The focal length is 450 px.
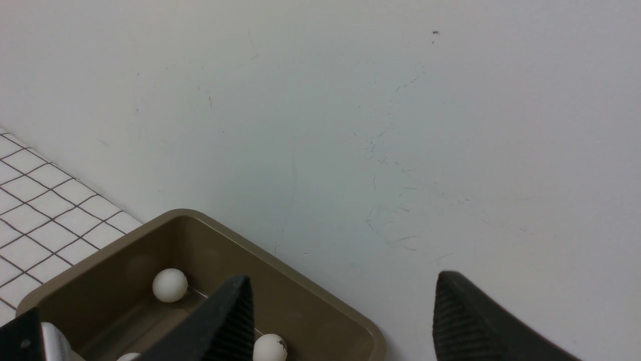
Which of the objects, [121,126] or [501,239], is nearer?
[501,239]

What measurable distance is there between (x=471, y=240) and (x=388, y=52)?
0.643 ft

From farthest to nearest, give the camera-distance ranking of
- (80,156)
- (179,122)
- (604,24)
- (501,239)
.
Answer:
(80,156) → (179,122) → (501,239) → (604,24)

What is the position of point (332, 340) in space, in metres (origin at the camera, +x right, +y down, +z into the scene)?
(0.002, 0.180, 0.538)

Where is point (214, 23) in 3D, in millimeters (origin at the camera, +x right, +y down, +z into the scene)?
(-122, -173, 478)

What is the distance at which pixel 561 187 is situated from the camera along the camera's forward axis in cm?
38.8

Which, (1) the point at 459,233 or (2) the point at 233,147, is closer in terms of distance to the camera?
(1) the point at 459,233

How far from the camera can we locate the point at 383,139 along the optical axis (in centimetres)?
44.3

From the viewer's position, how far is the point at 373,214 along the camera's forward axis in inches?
19.02

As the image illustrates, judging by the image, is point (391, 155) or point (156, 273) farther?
point (156, 273)

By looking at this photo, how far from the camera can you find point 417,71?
40.4cm

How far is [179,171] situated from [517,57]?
1.371ft

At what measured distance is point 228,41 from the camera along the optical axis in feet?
1.570

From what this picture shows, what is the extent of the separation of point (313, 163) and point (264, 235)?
0.130 meters

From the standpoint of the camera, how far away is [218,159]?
54.8 centimetres

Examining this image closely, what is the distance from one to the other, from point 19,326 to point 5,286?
28.2cm

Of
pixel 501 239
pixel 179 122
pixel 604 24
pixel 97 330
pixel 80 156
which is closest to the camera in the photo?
pixel 604 24

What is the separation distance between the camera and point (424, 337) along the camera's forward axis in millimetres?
514

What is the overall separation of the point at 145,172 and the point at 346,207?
0.295 meters

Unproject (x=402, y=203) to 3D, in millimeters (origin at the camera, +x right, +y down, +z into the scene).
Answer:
(73, 15, 462)

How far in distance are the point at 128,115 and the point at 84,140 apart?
0.107m

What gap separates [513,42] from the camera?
362 mm

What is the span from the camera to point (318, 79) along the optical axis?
0.450 m
